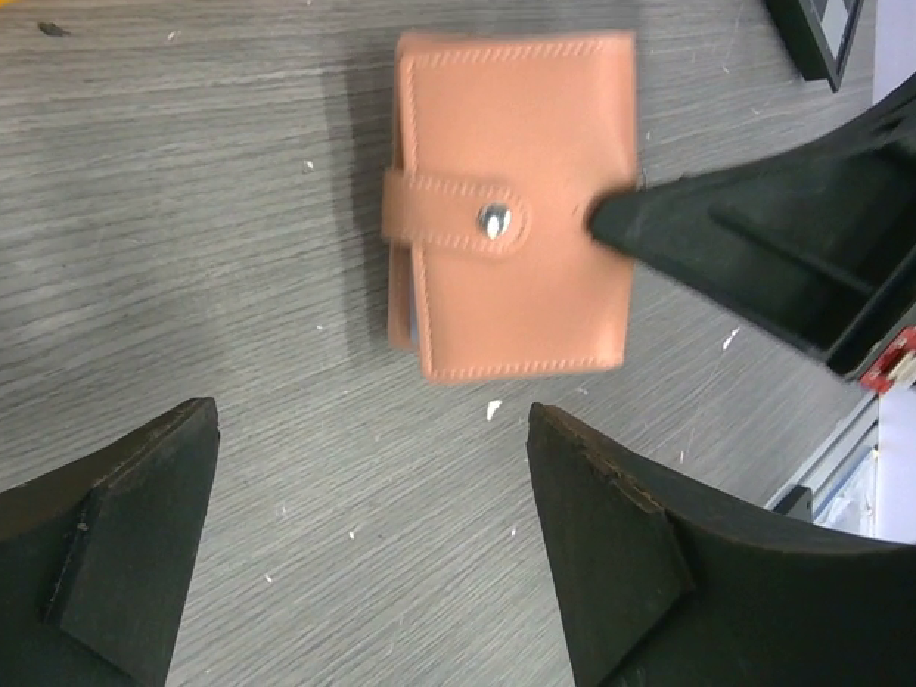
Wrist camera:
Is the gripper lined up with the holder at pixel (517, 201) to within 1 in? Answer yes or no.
no

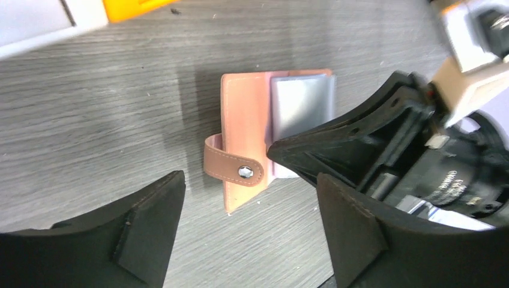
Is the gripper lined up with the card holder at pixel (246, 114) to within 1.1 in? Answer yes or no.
yes

